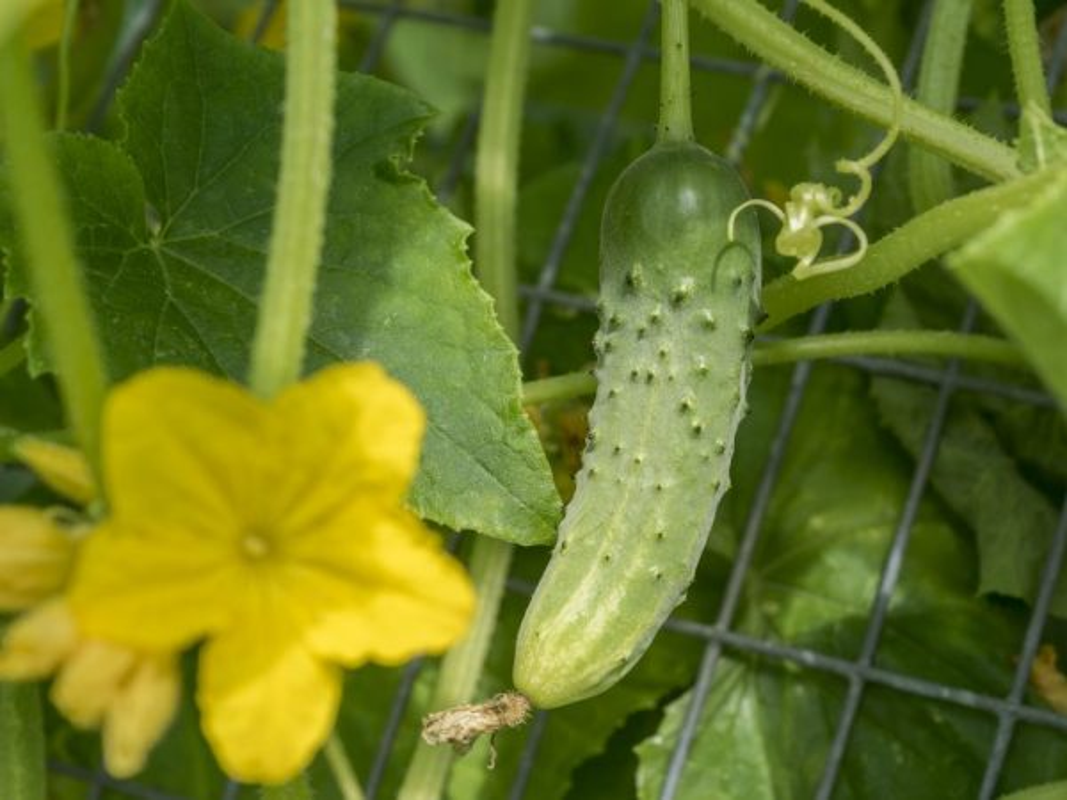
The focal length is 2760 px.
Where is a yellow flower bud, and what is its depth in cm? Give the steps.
Location: (139, 715)
Edge pixels: (112, 774), (166, 658)
Apparent size = √((166 − 112)² + (774 − 658)²) = 128 px
Physical size ≈ 1.8 cm
Depth = focal length × physical size / apparent size = 2760 × 1.8 / 128 = 38.8 cm
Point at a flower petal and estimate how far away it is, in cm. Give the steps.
Location: (383, 591)
Edge pixels: (294, 576), (473, 607)
Apparent size = √((473 − 294)² + (607 − 576)²) = 182 px
Physical size ≈ 2.5 cm
Depth = focal length × physical size / apparent size = 2760 × 2.5 / 182 = 37.9 cm
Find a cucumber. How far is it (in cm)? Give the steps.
Location: (648, 424)
Edge pixels: (584, 696), (706, 152)
Apparent size = √((706 − 584)² + (696 − 152)²) = 558 px
Physical size ≈ 9.3 cm
Depth = focal length × physical size / apparent size = 2760 × 9.3 / 558 = 46.0 cm
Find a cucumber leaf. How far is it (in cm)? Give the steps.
Location: (980, 491)
Edge pixels: (890, 379), (1066, 616)
Apparent size = √((1066 − 890)² + (616 − 379)²) = 295 px
Physical size ≈ 5.8 cm
Depth = focal length × physical size / apparent size = 2760 × 5.8 / 295 = 54.3 cm
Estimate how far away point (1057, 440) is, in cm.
54.7
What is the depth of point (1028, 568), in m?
0.528
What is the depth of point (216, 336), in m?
0.476
